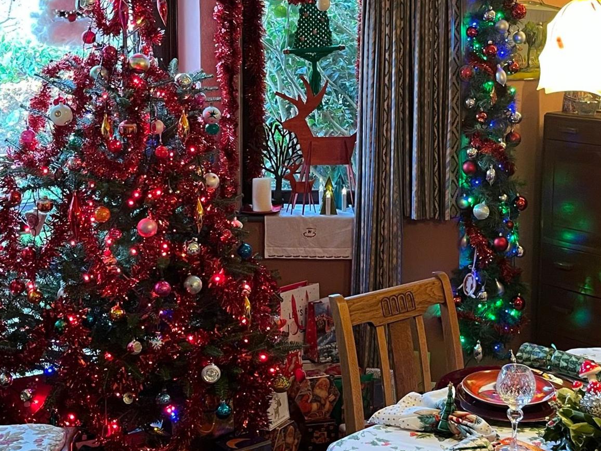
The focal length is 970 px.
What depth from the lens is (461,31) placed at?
13.9 feet

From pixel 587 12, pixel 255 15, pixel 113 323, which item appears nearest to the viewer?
pixel 587 12

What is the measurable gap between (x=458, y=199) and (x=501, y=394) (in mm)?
2192

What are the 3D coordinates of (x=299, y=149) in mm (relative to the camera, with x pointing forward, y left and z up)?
(4309, 4, 343)

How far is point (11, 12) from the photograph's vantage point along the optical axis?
3771 millimetres

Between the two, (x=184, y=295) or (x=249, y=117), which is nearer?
(x=184, y=295)

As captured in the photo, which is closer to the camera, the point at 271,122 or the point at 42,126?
the point at 42,126

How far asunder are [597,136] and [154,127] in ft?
6.85

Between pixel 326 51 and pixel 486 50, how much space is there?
0.71m

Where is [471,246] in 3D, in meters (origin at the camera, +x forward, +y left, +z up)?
(4.39, -0.78, -0.09)

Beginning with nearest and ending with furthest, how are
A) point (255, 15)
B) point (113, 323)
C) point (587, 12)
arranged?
1. point (587, 12)
2. point (113, 323)
3. point (255, 15)

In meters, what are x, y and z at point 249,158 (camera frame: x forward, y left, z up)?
(4.21, 0.22, 0.29)

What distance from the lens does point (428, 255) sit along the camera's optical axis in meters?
4.40

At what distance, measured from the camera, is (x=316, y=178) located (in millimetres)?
4401

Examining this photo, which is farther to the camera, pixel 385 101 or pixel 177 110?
pixel 385 101

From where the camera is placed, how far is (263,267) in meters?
3.80

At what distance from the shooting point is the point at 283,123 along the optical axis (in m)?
4.19

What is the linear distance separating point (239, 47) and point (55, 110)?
34.8 inches

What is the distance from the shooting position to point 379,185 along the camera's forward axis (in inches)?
164

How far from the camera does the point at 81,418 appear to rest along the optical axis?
3414mm

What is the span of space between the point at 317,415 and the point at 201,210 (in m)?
1.10

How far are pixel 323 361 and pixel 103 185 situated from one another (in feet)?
4.55

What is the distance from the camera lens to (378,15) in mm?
4066
